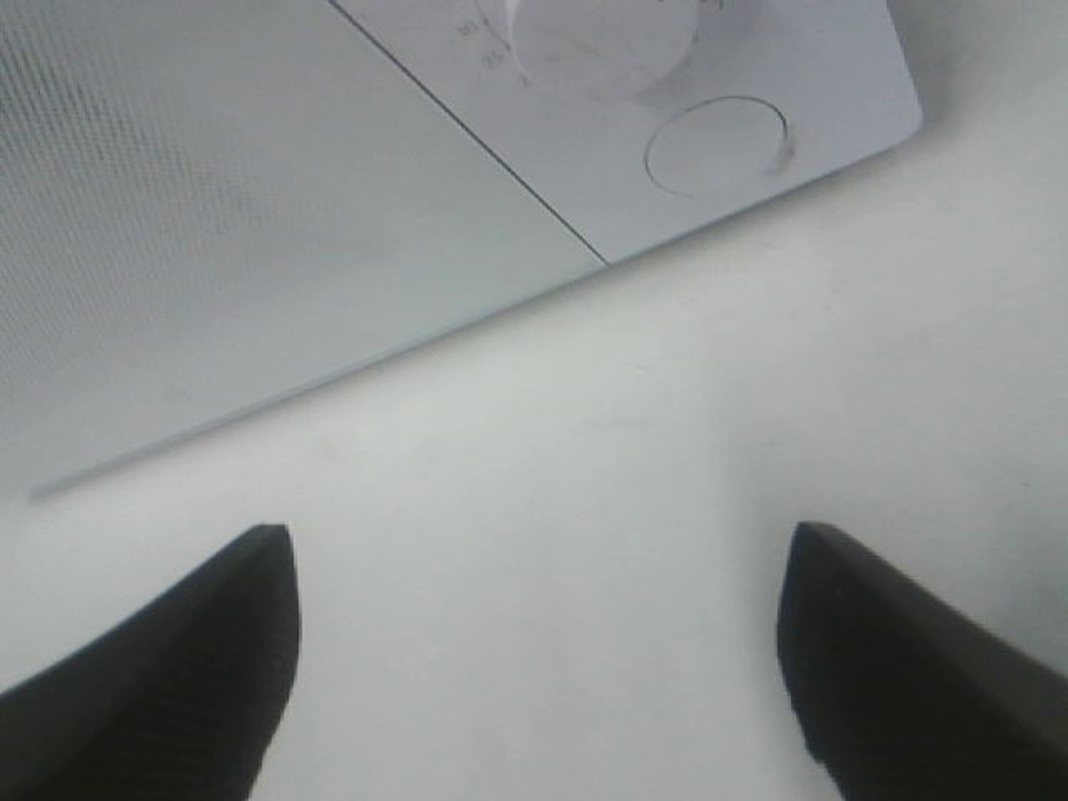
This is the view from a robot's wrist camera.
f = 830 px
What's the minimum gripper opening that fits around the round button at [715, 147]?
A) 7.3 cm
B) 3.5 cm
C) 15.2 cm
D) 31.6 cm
B

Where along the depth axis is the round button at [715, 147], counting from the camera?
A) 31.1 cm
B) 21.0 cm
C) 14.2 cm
B

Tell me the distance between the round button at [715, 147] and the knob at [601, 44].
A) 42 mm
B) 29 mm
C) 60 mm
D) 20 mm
C

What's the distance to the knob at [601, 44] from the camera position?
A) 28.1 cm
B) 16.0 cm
B

